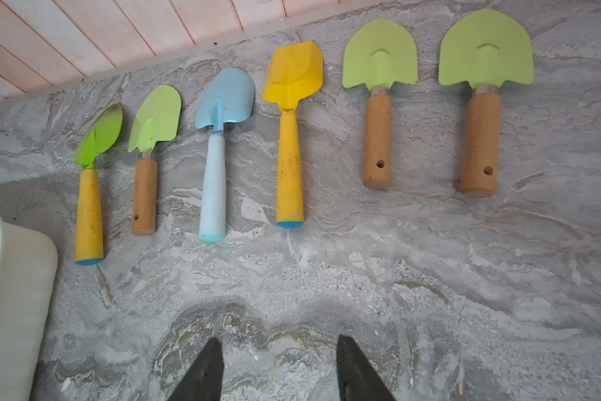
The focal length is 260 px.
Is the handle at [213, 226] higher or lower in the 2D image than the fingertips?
higher
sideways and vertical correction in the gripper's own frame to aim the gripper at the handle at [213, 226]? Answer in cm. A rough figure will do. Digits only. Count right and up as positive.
[-7, -4]
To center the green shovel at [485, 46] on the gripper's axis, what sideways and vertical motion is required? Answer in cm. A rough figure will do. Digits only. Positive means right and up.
[18, 10]
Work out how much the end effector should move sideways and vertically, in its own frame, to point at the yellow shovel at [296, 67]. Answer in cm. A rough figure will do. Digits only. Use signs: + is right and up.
[1, 8]
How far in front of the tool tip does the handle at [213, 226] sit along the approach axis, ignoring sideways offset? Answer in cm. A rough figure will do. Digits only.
15
